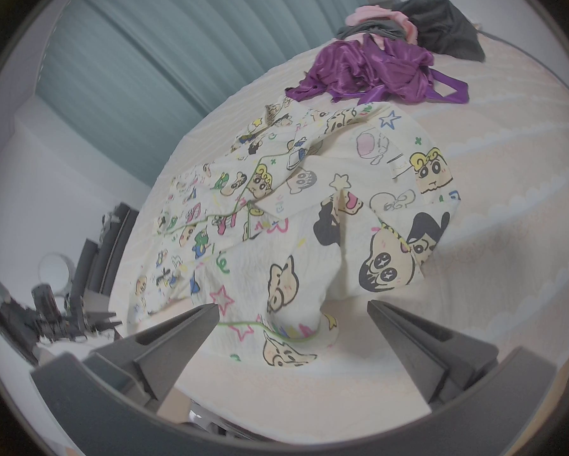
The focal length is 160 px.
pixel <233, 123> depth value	48cm
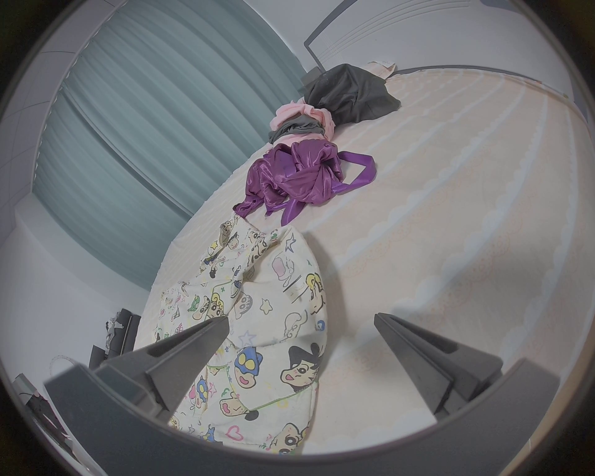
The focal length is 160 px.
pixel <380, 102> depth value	28cm
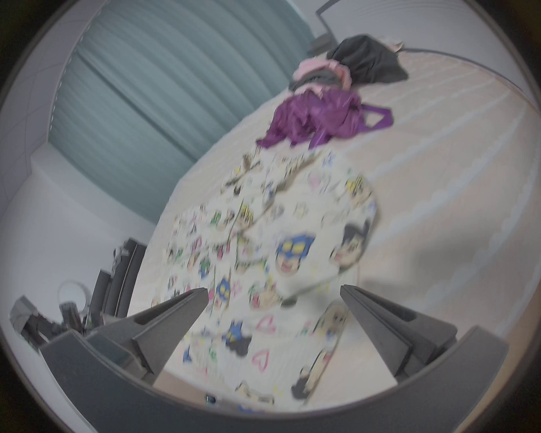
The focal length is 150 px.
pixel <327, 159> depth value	20cm
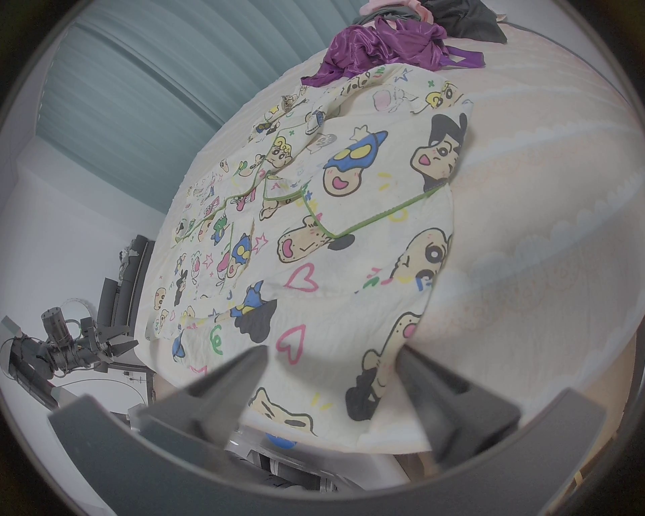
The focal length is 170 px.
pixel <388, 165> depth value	10cm
